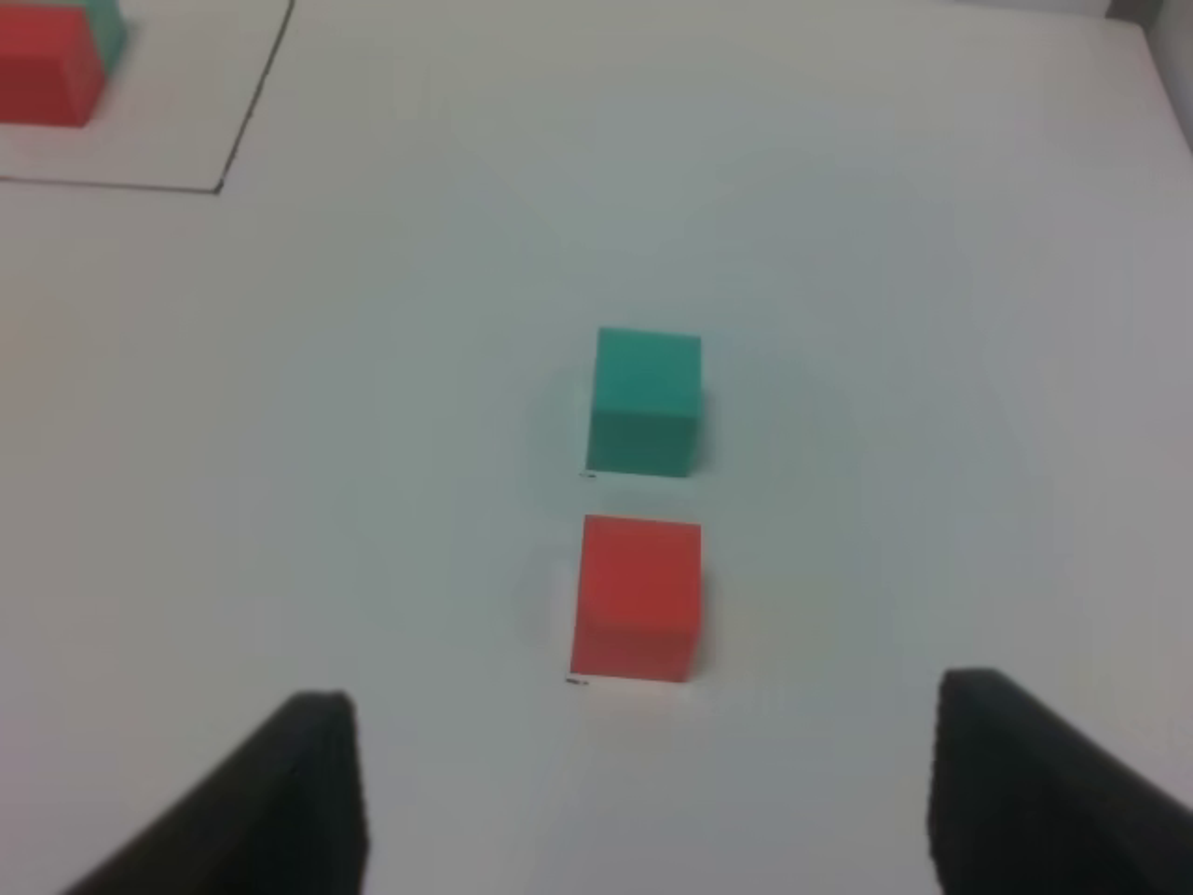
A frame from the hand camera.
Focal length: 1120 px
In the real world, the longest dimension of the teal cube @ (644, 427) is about 55 millimeters.
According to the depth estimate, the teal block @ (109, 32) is 569 millimeters from the camera.
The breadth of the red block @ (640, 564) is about 39 millimeters.
